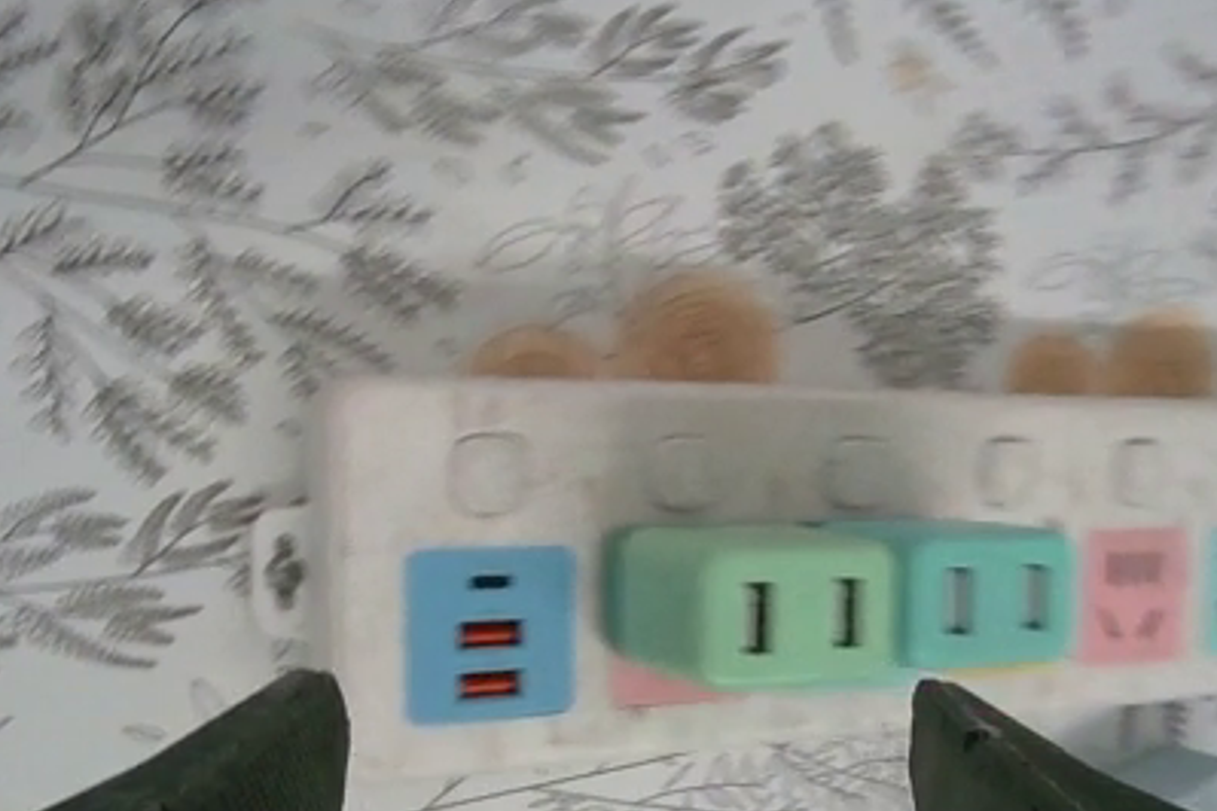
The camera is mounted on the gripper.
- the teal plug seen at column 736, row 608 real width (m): 0.028
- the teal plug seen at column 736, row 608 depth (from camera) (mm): 203
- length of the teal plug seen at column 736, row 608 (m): 0.055
